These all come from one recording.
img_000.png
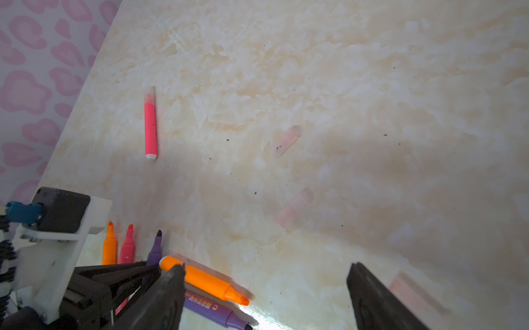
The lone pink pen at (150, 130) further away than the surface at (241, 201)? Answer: Yes
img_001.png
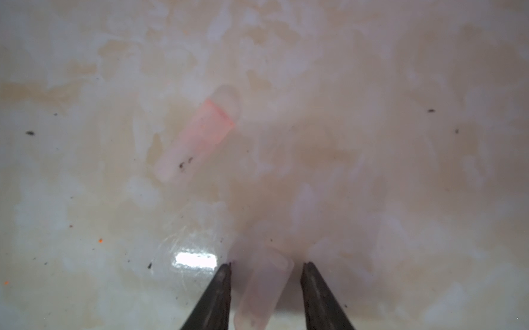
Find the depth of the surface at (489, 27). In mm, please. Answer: 82 millimetres
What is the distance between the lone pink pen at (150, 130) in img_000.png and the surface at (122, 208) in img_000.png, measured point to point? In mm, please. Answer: 123 millimetres
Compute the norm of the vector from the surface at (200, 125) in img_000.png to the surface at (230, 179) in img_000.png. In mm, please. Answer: 98 millimetres
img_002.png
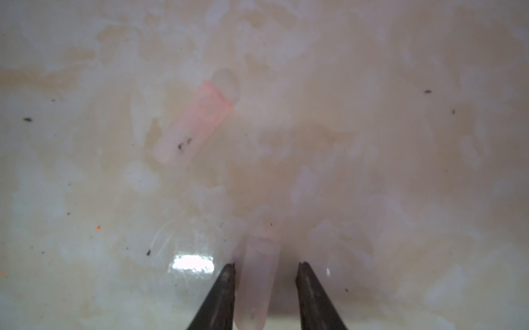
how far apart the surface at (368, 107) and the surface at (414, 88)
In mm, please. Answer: 21 millimetres
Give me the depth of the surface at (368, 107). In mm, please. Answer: 89 millimetres
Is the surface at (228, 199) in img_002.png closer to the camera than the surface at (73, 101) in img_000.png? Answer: Yes
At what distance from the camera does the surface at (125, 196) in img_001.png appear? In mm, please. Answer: 96 millimetres
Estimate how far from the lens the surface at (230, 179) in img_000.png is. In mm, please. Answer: 253 millimetres
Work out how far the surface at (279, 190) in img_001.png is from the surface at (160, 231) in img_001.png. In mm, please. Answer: 61 millimetres
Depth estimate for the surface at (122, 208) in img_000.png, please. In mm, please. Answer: 315 millimetres
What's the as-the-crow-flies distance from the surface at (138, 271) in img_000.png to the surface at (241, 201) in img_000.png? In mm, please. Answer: 133 millimetres
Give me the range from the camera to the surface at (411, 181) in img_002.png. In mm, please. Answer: 92 millimetres
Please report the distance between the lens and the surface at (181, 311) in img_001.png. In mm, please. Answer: 102 millimetres
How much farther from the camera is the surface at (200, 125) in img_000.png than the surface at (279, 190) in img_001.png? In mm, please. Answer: 202 millimetres
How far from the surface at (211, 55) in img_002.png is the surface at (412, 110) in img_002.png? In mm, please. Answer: 93 millimetres
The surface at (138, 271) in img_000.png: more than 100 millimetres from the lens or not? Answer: Yes
